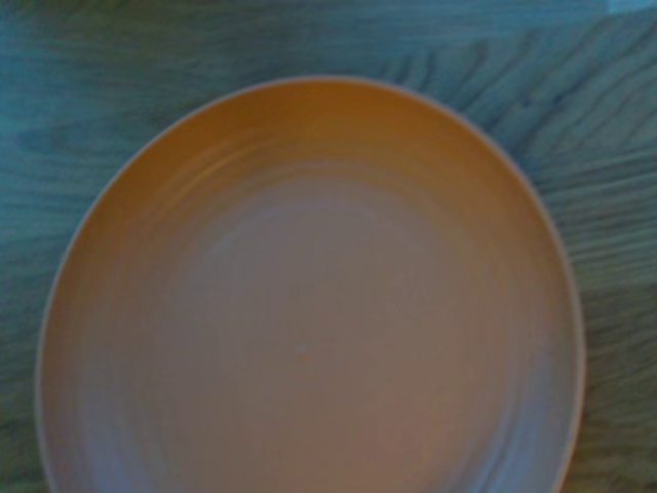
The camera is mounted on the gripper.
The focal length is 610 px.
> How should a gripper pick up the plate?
Grasp it gently by the rim and keep it level as you lift.
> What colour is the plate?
The plate is orange.
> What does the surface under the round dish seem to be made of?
Wood
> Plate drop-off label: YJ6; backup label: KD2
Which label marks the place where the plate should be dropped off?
The plate should be dropped off at YJ6.
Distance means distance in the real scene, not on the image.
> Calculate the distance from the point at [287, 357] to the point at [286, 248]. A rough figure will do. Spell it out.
five centimetres
